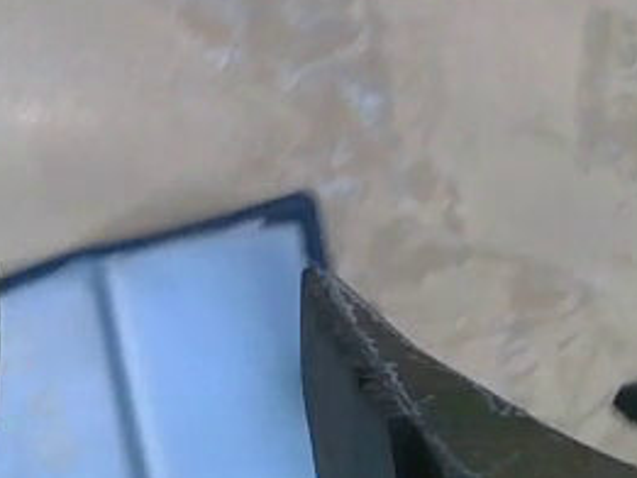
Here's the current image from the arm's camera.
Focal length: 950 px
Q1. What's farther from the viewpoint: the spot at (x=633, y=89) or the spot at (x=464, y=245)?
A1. the spot at (x=633, y=89)

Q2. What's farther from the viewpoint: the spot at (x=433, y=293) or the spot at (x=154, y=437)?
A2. the spot at (x=433, y=293)

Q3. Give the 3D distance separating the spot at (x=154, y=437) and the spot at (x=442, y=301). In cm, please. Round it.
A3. 15 centimeters

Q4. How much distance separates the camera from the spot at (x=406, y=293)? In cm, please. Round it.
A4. 38 centimeters

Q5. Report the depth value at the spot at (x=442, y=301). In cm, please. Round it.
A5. 40 centimeters

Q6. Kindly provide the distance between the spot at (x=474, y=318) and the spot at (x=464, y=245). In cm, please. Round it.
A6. 3 centimeters

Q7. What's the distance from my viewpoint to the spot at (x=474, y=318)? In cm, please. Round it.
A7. 41 centimeters

